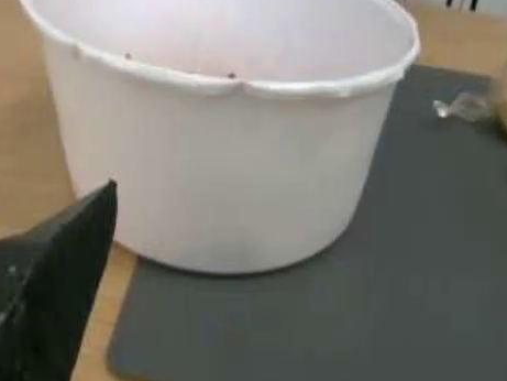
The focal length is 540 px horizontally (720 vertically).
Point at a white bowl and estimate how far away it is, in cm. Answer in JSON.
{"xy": [230, 117], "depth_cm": 24.5}
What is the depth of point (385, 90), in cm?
28.4
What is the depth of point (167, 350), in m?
0.260
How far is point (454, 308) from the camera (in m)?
0.306
